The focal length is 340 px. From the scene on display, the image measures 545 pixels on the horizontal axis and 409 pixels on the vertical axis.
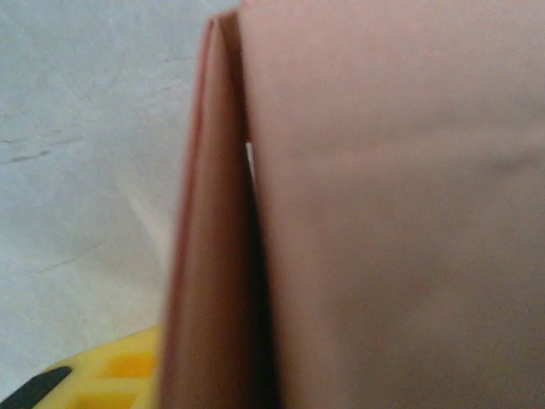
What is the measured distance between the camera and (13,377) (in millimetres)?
83

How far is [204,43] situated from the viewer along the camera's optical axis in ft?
0.287

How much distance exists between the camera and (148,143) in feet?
0.283

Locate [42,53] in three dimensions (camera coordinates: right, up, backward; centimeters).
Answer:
(-5.2, 3.5, -7.6)

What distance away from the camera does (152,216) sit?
0.089 m

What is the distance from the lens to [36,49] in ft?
0.249

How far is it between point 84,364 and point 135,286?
0.089ft

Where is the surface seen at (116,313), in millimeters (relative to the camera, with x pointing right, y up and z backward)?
(-41, -29, -89)

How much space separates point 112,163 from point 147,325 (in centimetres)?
4.5

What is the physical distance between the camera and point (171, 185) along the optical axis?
9.0 centimetres

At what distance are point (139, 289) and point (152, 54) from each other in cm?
6.1

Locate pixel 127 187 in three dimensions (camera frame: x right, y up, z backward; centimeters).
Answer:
(-3.6, 0.5, -8.6)

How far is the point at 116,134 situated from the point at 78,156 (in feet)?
0.034

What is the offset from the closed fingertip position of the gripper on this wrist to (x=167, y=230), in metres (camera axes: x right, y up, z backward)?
(-0.028, 0.028, 0.002)

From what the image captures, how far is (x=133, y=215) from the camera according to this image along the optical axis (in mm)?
88

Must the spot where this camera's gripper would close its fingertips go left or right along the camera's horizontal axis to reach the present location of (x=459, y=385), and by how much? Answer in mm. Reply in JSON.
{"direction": "right", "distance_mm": 33}

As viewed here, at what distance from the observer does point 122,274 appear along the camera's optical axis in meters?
0.089

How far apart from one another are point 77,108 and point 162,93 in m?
0.020

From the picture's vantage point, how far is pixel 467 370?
0.062 m

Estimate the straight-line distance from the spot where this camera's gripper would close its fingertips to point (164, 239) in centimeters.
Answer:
3.9

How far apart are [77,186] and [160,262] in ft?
0.094
